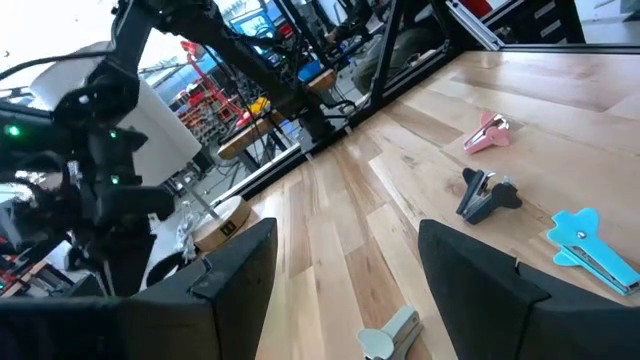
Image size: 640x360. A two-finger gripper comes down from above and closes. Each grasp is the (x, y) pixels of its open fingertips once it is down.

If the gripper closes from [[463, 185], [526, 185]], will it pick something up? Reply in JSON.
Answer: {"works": true}

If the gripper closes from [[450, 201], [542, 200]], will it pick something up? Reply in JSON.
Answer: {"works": true}

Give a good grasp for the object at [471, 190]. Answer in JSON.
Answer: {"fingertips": [[489, 222], [493, 178]]}

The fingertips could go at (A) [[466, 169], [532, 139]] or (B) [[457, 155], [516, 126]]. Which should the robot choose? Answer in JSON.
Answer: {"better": "B", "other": "misses"}

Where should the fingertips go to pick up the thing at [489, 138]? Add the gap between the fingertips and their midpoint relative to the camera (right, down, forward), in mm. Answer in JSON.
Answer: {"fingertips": [[452, 154], [527, 128]], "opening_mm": 88, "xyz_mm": [201, -51, 393]}

